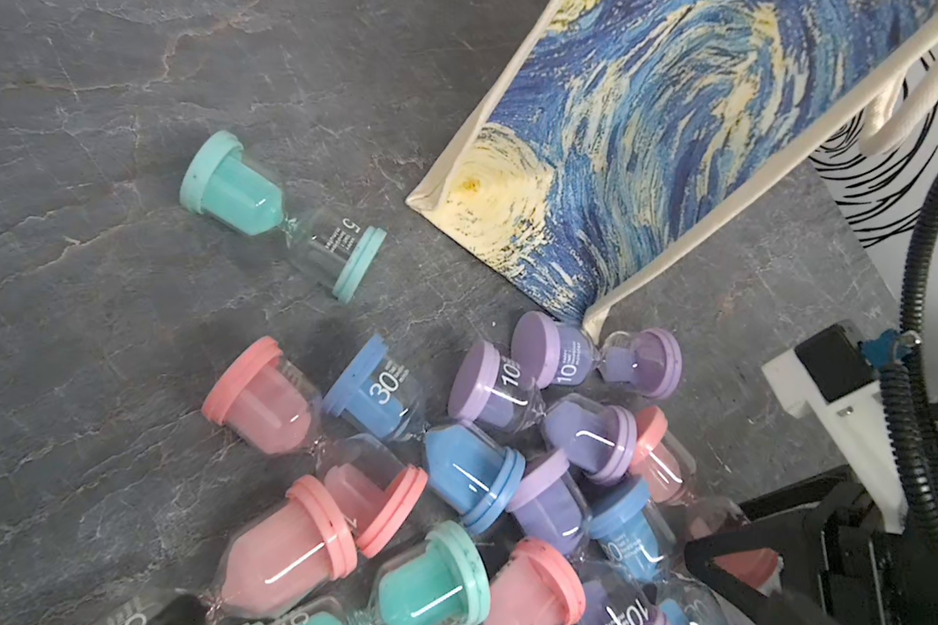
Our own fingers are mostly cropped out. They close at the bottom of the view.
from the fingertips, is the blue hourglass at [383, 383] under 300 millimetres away yes
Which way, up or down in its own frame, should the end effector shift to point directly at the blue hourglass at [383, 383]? Move the gripper down.
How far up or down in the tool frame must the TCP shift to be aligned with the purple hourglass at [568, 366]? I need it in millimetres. Shift 112 millimetres down.
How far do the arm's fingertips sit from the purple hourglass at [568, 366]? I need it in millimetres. 256 millimetres, roughly.
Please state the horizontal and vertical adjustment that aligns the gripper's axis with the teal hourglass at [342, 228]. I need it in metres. It's 0.074 metres left and 0.032 metres down.
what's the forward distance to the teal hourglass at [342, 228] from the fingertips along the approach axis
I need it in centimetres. 22.8 centimetres.
